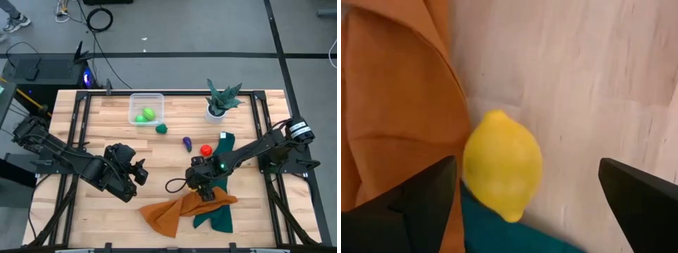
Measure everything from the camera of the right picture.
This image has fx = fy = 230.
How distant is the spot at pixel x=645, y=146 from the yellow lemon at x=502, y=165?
98 mm.

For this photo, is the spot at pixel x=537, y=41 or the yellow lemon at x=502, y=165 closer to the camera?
The yellow lemon at x=502, y=165.

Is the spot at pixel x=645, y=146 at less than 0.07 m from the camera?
No.

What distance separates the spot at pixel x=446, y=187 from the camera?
90 mm.

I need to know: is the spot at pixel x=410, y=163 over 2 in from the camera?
Yes.

